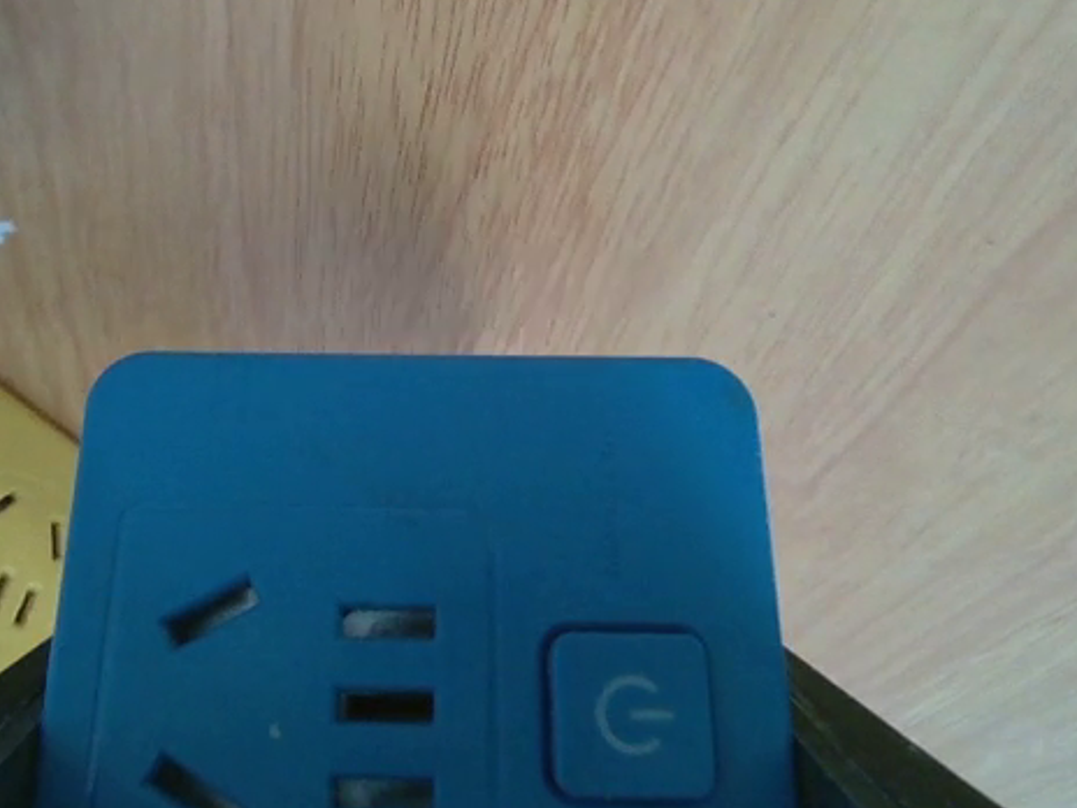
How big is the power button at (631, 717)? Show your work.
Real size: about 1.2 cm
Edge pixels: (631, 632), (631, 799)
Apparent size = 799 - 632 = 167 px
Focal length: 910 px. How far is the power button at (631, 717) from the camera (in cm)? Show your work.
Depth = focal length * real size / apparent size = 910 * 1.2 / 167 = 6.5 cm
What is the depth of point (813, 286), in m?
0.13
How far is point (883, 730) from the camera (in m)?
0.07
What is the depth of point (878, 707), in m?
0.25
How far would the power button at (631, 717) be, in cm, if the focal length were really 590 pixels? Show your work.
Depth = focal length * real size / apparent size = 590 * 1.2 / 167 = 4.2 cm
